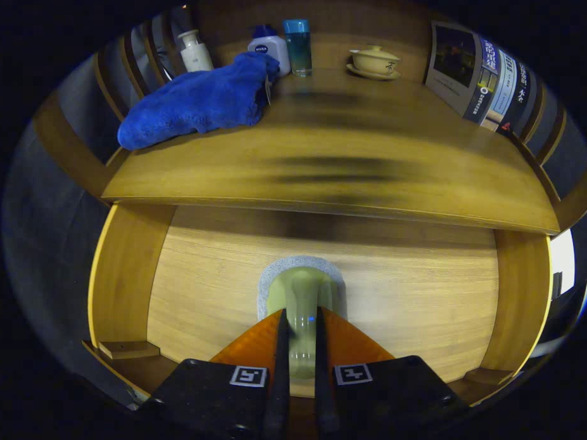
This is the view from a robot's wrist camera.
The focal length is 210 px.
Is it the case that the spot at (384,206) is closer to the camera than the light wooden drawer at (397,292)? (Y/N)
Y
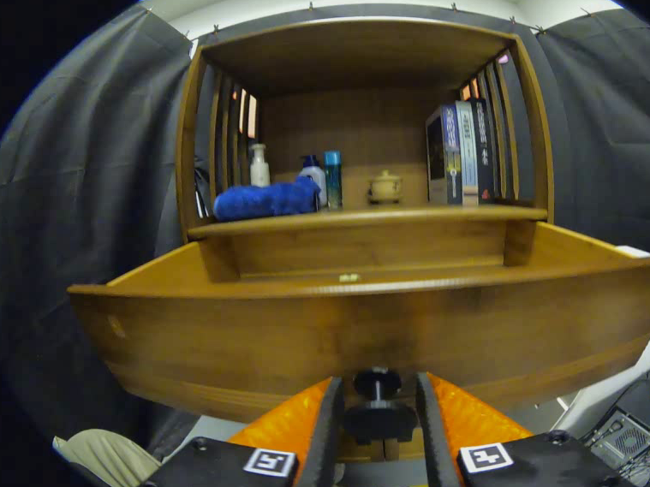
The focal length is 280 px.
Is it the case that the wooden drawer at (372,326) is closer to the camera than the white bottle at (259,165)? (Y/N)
Y
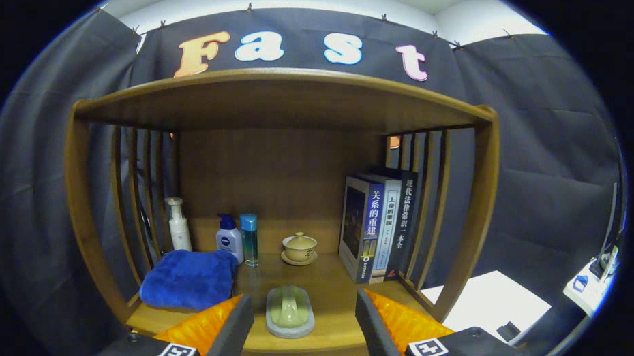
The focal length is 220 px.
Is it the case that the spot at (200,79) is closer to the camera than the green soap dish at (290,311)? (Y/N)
Y
